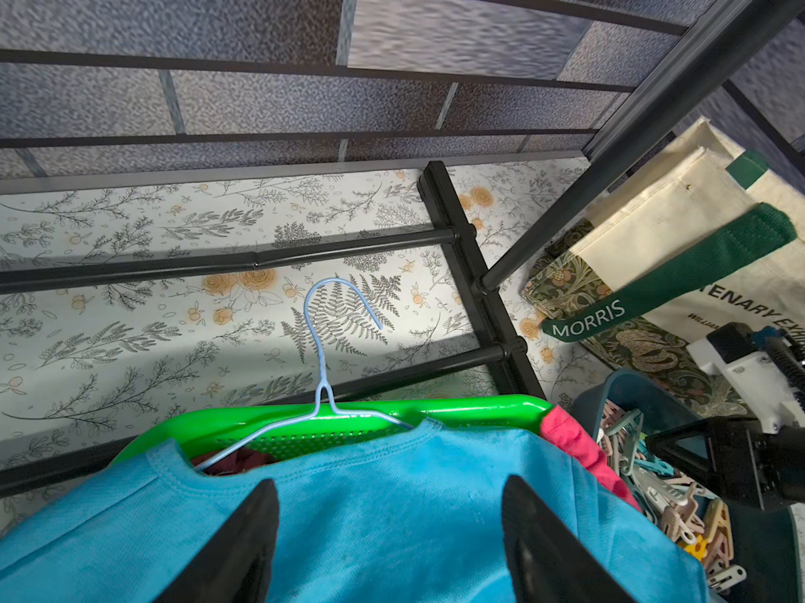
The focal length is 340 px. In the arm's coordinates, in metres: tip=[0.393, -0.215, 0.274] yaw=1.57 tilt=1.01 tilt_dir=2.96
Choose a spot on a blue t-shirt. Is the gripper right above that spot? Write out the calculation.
Blue t-shirt: at (389, 530)
Going straight down, the gripper lands at: (320, 499)
Offset right in the image ≈ 0.048 m
Offset up in the image ≈ -0.018 m
Image right, in the arm's axes = (cos(yaw), sin(yaw)) = (cos(1.57), sin(1.57)) = (0.001, 1.000)
Image up, in the arm's axes = (-sin(yaw), cos(yaw)) = (-1.000, 0.001)
Move = offset right * image right + offset up * image up = 0.048 * (0.001, 1.000) + (-0.018) * (-1.000, 0.001) = (0.018, 0.048) m
New position = tip + move = (0.393, -0.215) + (0.018, 0.048) = (0.411, -0.167) m
Distance to move = sqrt(0.018^2 + 0.048^2) = 0.051 m
Lined up (within 0.02 m)? 0.051 >= 0.02, so no
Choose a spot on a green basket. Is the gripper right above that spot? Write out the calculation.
Green basket: at (208, 430)
Going straight down, the gripper lands at: (320, 499)
Offset right in the image ≈ -0.079 m
Offset up in the image ≈ 0.037 m
Image right, in the arm's axes = (cos(yaw), sin(yaw)) = (cos(1.57), sin(1.57)) = (0.001, 1.000)
Image up, in the arm's axes = (-sin(yaw), cos(yaw)) = (-1.000, 0.001)
Move = offset right * image right + offset up * image up = -0.079 * (0.001, 1.000) + 0.037 * (-1.000, 0.001) = (-0.037, -0.079) m
New position = tip + move = (0.393, -0.215) + (-0.037, -0.079) = (0.356, -0.294) m
Distance to move = sqrt((-0.037)^2 + (-0.079)^2) = 0.087 m
Lined up (within 0.02 m)? 0.087 >= 0.02, so no
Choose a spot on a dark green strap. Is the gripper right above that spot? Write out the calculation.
Dark green strap: at (761, 231)
Going straight down, the gripper lands at: (320, 499)
Offset right in the image ≈ 0.342 m
Offset up in the image ≈ 0.187 m
Image right, in the arm's axes = (cos(yaw), sin(yaw)) = (cos(1.57), sin(1.57)) = (0.001, 1.000)
Image up, in the arm's axes = (-sin(yaw), cos(yaw)) = (-1.000, 0.001)
Move = offset right * image right + offset up * image up = 0.342 * (0.001, 1.000) + 0.187 * (-1.000, 0.001) = (-0.187, 0.342) m
New position = tip + move = (0.393, -0.215) + (-0.187, 0.342) = (0.206, 0.127) m
Distance to move = sqrt((-0.187)^2 + 0.342^2) = 0.390 m
Lined up (within 0.02 m)? 0.390 >= 0.02, so no
